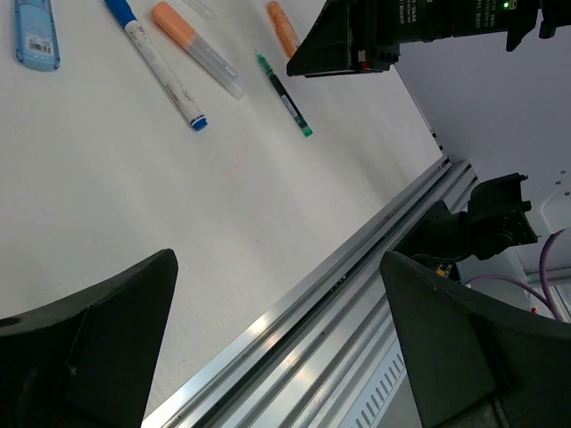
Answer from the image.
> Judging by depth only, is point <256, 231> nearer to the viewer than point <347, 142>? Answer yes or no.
Yes.
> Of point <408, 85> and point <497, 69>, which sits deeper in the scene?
Point <408, 85> is further.
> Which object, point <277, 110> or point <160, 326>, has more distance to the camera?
Point <277, 110>, I'd say.
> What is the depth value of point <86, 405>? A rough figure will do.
Somewhere near 83 millimeters.
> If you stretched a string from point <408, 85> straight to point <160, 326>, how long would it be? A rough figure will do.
About 770 millimeters.
